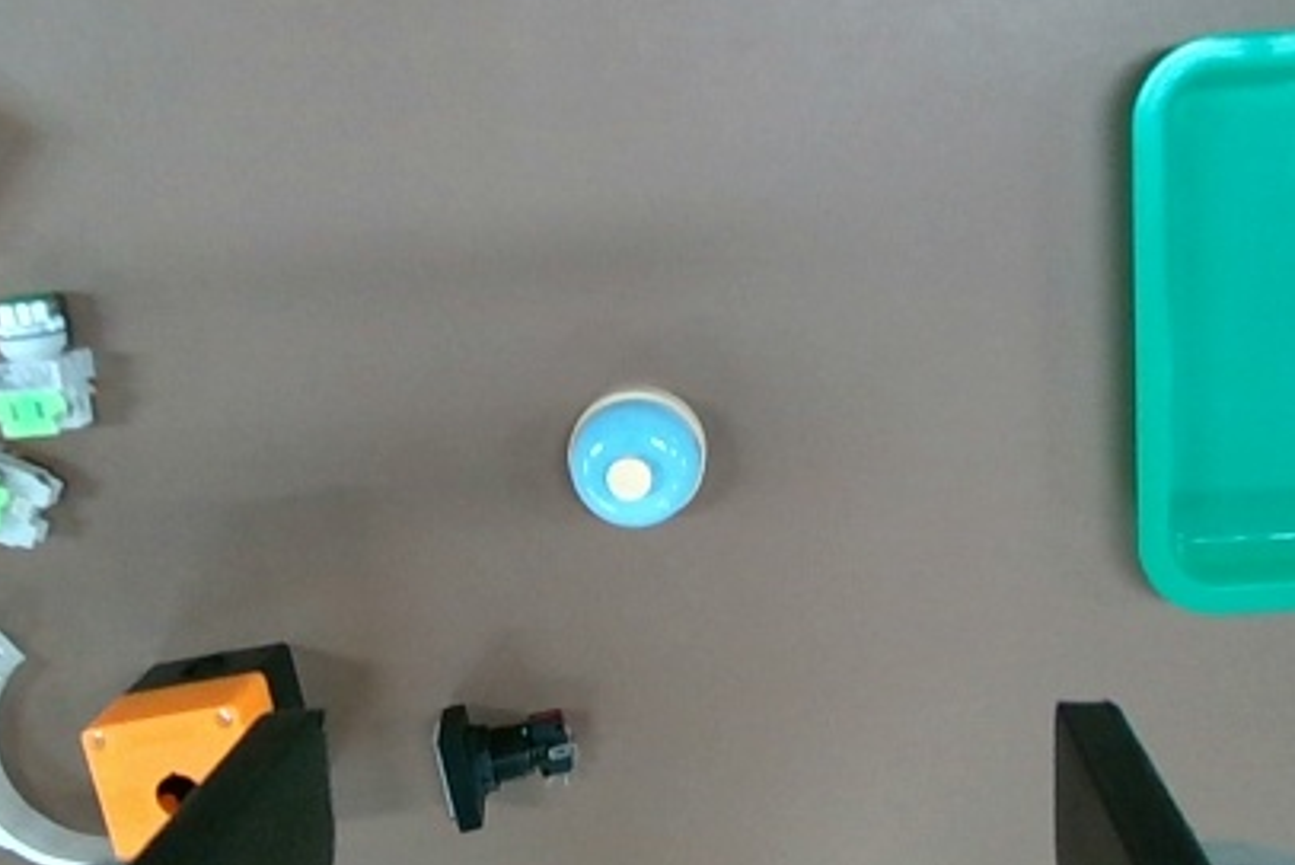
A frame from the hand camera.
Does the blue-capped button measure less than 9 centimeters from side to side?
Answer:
yep
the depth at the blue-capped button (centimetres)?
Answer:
54.9
